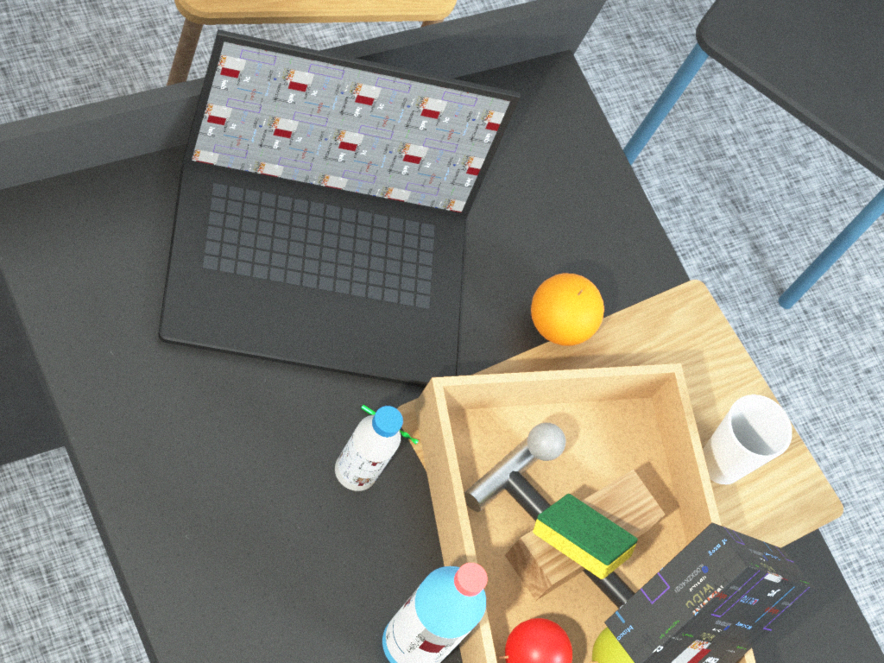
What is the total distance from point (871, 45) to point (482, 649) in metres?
1.572

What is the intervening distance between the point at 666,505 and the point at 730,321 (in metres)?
1.269

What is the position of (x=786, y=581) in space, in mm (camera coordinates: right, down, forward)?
(349, 254, 2002)

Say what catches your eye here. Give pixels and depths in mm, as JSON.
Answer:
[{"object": "cup", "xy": [754, 437], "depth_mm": 2270}, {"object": "sponge", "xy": [584, 535], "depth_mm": 2097}]

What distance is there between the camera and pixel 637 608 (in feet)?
6.409

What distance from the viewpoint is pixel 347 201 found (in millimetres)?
2295

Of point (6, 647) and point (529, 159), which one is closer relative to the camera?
point (529, 159)

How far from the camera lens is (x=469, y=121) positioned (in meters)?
2.204

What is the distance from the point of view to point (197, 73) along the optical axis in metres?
3.389

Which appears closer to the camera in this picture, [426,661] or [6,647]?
[426,661]

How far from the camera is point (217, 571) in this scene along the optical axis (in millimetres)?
2070

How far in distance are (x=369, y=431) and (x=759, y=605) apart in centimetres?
43.8

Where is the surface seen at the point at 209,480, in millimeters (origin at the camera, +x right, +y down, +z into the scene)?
(-249, 159, 2111)

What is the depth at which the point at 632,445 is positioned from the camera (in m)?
2.270

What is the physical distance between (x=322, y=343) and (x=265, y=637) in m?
0.345

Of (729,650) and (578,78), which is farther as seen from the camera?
(578,78)

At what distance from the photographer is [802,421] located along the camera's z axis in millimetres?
3422

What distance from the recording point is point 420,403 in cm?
219.4
